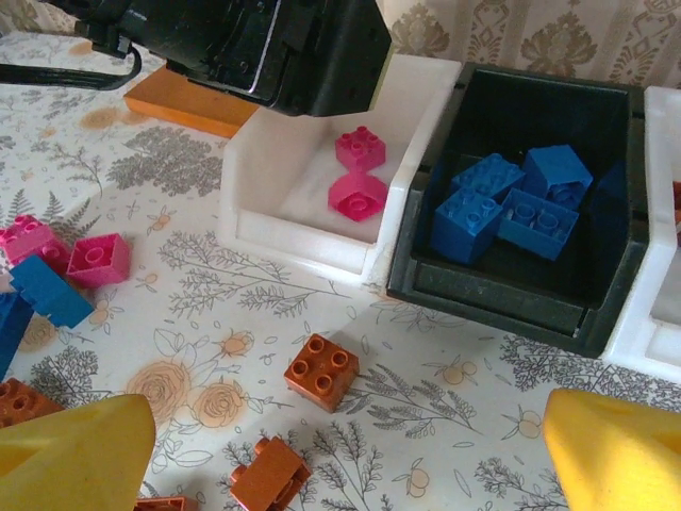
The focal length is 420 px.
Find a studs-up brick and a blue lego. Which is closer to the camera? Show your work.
Studs-up brick: pixel (322, 372), depth ~ 23.2 cm
Blue lego: pixel (53, 298), depth ~ 26.2 cm
Depths: 23.2 < 26.2
Answer: studs-up brick
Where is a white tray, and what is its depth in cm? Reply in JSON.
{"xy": [280, 167], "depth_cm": 32.0}
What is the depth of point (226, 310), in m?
0.284
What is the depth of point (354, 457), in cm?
22.3
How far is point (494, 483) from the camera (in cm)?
21.0
